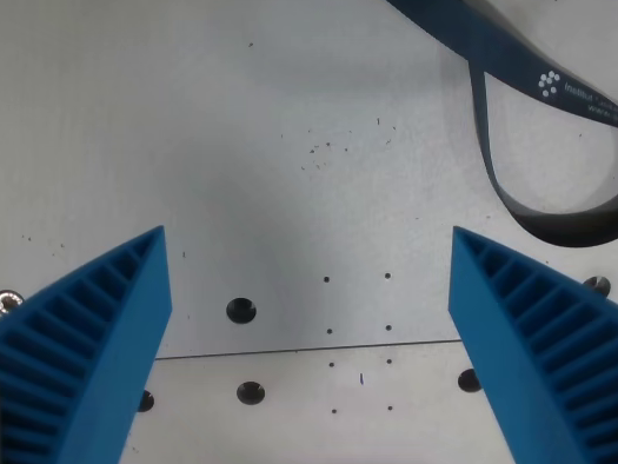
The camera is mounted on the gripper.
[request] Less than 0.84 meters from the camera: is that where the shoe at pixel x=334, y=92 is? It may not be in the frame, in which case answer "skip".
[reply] skip
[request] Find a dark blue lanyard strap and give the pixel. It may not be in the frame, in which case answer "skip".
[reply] x=557, y=98
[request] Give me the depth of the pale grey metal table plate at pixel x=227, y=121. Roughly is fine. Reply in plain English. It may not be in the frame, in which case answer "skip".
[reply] The photo places the pale grey metal table plate at pixel x=227, y=121 at a depth of 0.38 meters.
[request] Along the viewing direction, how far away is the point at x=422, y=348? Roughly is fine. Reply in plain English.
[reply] The point at x=422, y=348 lies at roughly 0.45 meters from the camera.
